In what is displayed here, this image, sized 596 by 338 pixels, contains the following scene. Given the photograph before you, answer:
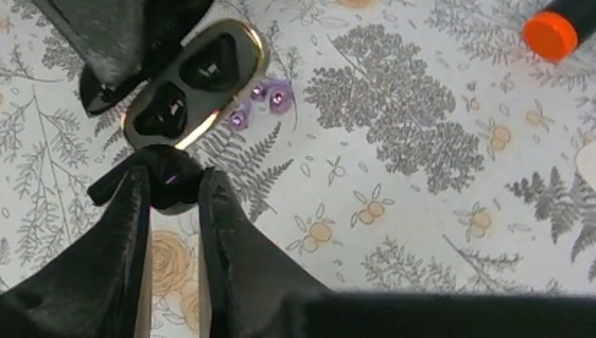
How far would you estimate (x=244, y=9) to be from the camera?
453 millimetres

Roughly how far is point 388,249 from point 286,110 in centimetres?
10.9

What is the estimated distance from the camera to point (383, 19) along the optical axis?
1.489 ft

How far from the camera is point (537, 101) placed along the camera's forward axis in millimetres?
433

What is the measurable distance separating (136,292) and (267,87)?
1.126 feet

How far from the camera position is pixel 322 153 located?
1.346ft

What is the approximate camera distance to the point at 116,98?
183 millimetres

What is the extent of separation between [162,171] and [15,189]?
292 millimetres

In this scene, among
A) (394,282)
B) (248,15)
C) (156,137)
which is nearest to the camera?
(156,137)

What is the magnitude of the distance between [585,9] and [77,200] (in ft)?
1.134

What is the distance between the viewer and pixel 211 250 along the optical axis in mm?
100

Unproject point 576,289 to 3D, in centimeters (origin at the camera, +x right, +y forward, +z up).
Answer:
(15.0, 38.6, -6.5)

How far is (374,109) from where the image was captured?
425 millimetres

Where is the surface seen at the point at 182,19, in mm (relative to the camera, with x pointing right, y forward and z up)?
(-33, 175, 43)

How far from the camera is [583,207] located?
16.00 inches

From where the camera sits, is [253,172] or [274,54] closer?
[253,172]

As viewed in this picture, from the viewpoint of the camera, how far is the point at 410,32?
1.479 ft

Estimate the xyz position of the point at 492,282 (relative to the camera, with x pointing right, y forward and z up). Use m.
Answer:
(0.107, 0.385, -0.063)

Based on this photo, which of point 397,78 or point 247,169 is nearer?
point 247,169

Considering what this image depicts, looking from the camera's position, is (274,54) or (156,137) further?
(274,54)

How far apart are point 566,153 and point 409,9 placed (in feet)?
0.455

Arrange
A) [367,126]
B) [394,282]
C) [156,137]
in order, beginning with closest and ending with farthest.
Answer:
[156,137]
[394,282]
[367,126]

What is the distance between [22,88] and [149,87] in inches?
10.86
